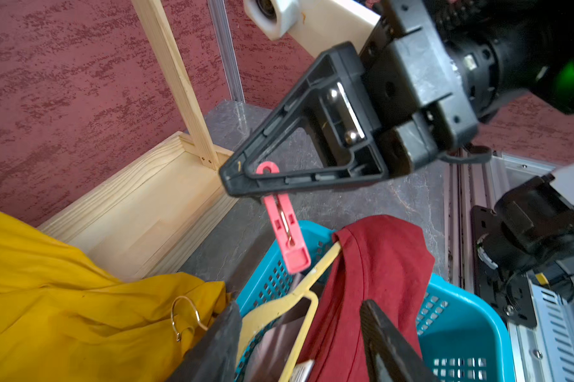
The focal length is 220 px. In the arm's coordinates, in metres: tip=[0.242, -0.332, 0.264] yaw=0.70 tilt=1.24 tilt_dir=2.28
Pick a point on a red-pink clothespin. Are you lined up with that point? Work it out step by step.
Red-pink clothespin: at (288, 232)
Where the gripper would land if lowered vertically: (305, 360)
Gap right in the image ≈ -0.006 m
Gap up in the image ≈ 0.033 m
Image right, in the arm's axes = (cos(yaw), sin(yaw)) = (cos(0.70), sin(0.70)) = (0.765, 0.644)
Image up, in the arm's axes = (-sin(yaw), cos(yaw)) = (-0.644, 0.765)
Move = gap right · image right + gap up · image up = -0.006 · (0.765, 0.644) + 0.033 · (-0.644, 0.765) = (-0.026, 0.021) m
New position = tip + move = (0.242, -0.332) + (-0.026, 0.021) = (0.216, -0.311) m
Length of the move = √((-0.026)² + 0.021²) = 0.033 m
Lined up (within 0.02 m)? 0.033 ≥ 0.02, so no
